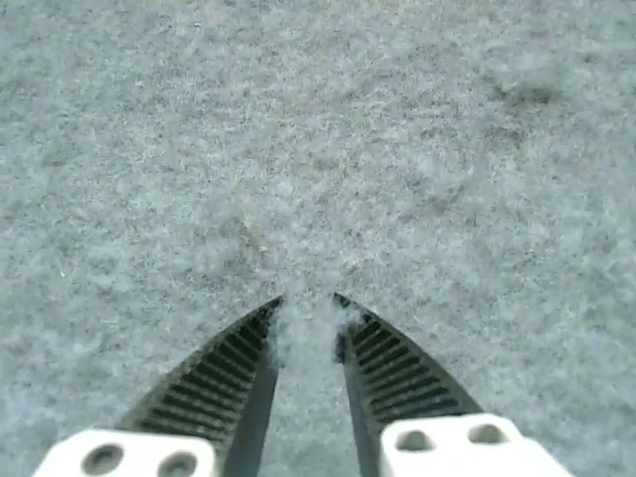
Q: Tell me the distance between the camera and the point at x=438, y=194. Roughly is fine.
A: 17 cm
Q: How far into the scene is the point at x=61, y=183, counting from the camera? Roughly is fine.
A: 18 cm
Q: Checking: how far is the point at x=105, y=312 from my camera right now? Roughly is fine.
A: 16 cm
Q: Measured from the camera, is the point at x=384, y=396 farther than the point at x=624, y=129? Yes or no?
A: No
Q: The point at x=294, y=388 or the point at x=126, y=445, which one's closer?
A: The point at x=126, y=445
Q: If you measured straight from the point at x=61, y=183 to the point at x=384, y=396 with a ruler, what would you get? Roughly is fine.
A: 15 cm
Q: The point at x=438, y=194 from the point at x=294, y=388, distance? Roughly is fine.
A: 9 cm
